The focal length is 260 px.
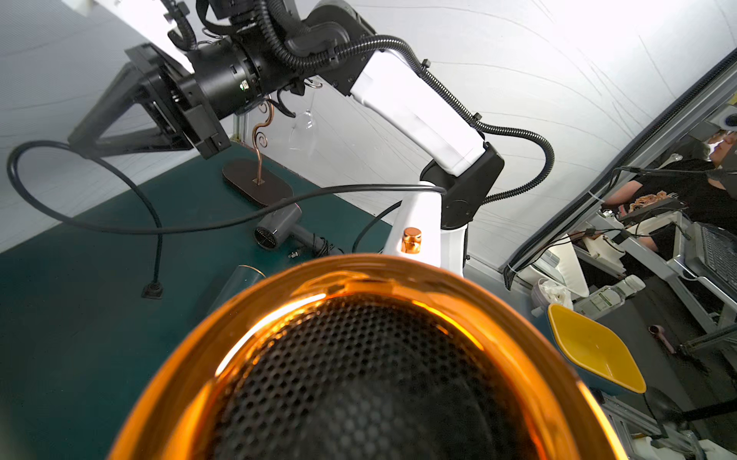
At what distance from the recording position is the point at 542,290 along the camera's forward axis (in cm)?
77.9

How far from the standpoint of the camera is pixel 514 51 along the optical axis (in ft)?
1.858

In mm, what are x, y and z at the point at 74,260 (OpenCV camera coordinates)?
(-520, 66, 463)

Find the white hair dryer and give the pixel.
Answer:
[371,358]

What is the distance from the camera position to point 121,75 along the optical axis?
0.629ft

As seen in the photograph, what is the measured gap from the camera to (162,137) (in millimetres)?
219

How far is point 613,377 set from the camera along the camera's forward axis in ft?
2.215

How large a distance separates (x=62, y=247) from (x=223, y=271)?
0.888 ft

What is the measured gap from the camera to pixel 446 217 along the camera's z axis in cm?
36.4

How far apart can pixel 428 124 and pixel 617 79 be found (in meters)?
0.550

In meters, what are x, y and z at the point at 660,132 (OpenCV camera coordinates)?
(0.628, -0.177, 0.547)

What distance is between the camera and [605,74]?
541 millimetres

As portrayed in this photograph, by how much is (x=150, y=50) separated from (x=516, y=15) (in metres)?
0.651

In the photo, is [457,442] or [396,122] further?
[396,122]

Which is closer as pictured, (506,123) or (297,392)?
(297,392)

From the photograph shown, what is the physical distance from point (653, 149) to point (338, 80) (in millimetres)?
724

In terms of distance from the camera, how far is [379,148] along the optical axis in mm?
780

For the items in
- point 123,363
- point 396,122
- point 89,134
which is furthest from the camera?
point 123,363
